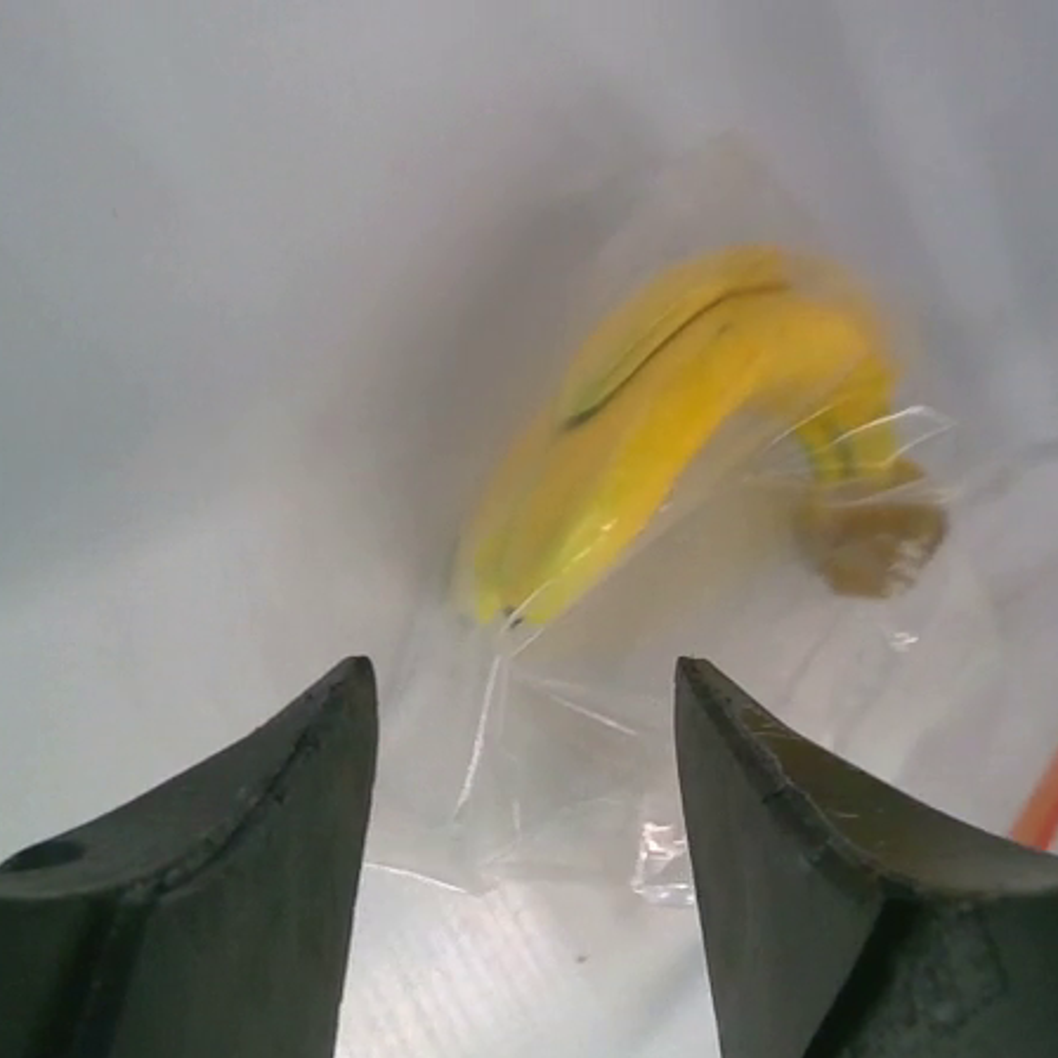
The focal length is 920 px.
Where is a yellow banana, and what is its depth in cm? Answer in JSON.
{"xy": [716, 341], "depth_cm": 24.4}
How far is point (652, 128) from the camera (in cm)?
32.7
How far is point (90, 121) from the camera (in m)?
0.237
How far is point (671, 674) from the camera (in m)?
0.309
